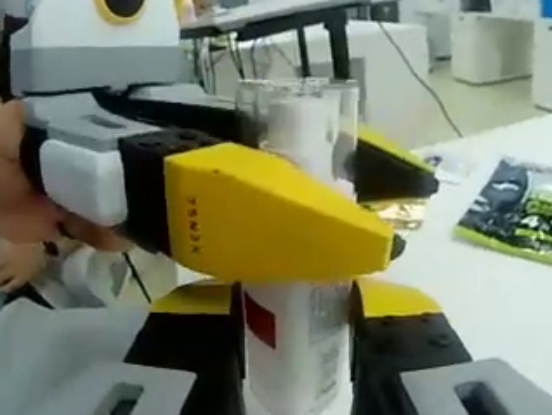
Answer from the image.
The direct distance between the green sachet pack at (533, 212) and the red label at (262, 318) works out to 26.1 cm.
Looking through the camera, the spot at pixel (387, 70) is about 175.7 cm away.
In camera coordinates, the green sachet pack at (533, 212) has a depth of 25.2 cm.
Seen from the camera, the spot at pixel (330, 111) lies at a depth of 8.6 cm.
Taking depth into account, the spot at pixel (52, 158) and the spot at pixel (387, 70) are 191.5 cm apart.
In camera coordinates, the red label at (262, 318) has a depth of 10.5 cm.
